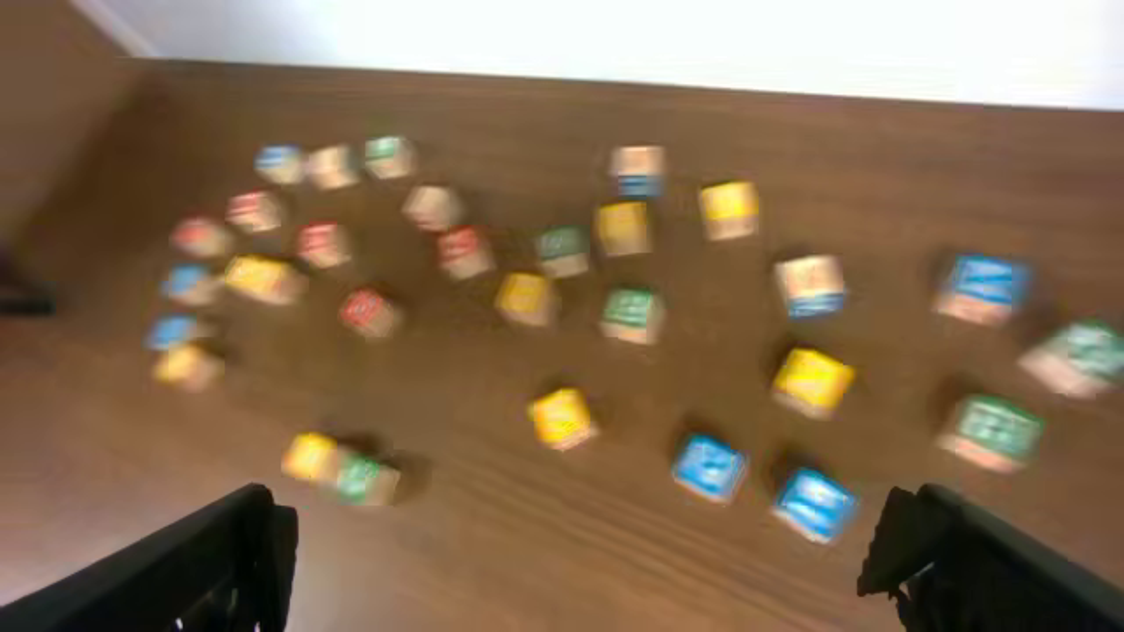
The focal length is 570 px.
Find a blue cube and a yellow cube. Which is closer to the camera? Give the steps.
Blue cube: pixel (708, 473), depth ≈ 36.3 cm
Yellow cube: pixel (559, 413), depth ≈ 41.1 cm
Compare the depths: 36.3 < 41.1
Closer to the camera: blue cube
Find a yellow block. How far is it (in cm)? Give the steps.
Pixel: (309, 453)
Opposite edges: (304, 479), (315, 434)
Size in pixels = √((315 − 304)² + (479 − 434)²) = 46 px
Actual size ≈ 3.6 cm
Distance = focal length × actual size ÷ size in pixels = 570 × 3.6 ÷ 46 = 44.6 cm
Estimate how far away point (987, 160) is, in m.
0.441
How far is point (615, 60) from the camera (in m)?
0.569
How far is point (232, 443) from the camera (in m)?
0.516
